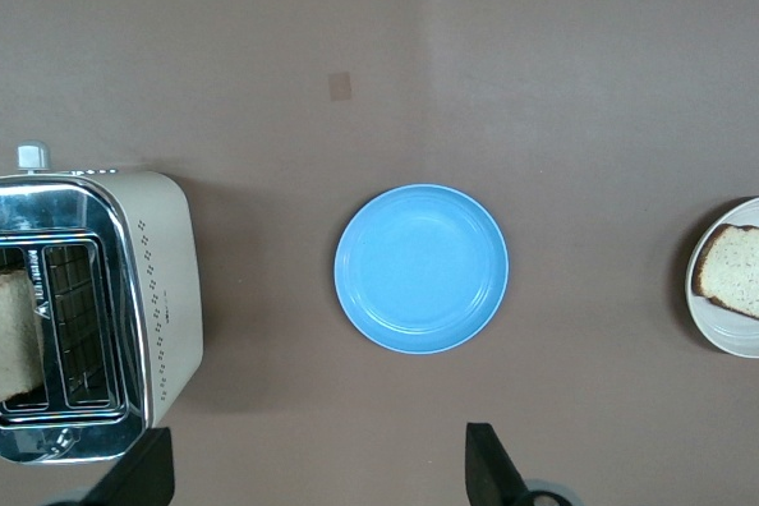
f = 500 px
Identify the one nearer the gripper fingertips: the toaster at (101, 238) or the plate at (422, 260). the toaster
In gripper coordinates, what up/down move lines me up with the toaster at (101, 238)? up: 51 mm
